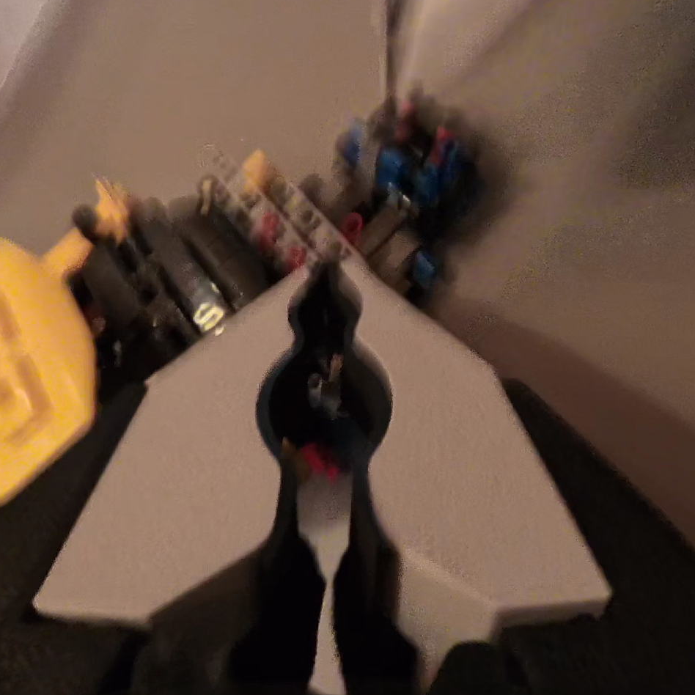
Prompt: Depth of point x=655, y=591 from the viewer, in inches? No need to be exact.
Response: 3 in

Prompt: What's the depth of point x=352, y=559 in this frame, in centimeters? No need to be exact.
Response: 15 cm

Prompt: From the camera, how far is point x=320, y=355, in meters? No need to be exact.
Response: 0.13 m

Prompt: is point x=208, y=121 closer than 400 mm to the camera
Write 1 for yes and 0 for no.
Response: 1

